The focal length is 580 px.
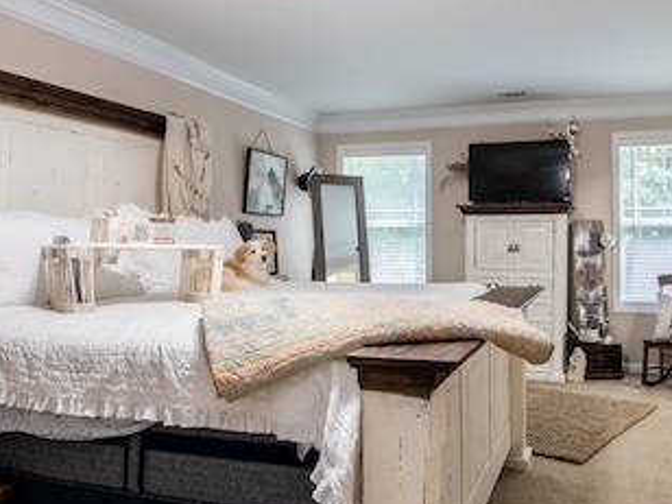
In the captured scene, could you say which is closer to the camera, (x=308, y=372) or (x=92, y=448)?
(x=308, y=372)

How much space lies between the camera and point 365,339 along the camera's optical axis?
4.34ft

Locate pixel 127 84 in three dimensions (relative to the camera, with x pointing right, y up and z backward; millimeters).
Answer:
(-1247, 1034, -3685)

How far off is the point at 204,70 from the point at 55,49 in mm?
1186

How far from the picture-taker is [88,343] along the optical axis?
1.60m

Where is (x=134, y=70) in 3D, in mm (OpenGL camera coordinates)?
(-1226, 1131, -3736)

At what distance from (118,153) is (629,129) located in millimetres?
4196

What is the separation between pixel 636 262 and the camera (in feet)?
16.5

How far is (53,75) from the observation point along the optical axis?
322 cm

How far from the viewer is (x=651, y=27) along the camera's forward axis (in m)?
3.24

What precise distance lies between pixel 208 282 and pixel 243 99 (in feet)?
9.34

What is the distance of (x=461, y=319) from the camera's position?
145 cm

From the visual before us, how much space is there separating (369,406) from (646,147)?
4735 millimetres

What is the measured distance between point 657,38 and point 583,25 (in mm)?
598

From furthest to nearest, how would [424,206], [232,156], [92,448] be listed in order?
[424,206]
[232,156]
[92,448]

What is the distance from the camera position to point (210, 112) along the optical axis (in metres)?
4.43

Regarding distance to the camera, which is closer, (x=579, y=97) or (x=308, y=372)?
(x=308, y=372)

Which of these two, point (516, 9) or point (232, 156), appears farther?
point (232, 156)

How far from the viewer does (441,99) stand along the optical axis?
17.0ft

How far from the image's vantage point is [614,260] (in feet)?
16.7

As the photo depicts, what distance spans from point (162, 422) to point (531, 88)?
4242 millimetres

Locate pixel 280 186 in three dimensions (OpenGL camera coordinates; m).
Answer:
(-0.47, 0.60, -5.29)

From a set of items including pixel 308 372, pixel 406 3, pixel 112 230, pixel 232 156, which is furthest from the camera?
pixel 232 156
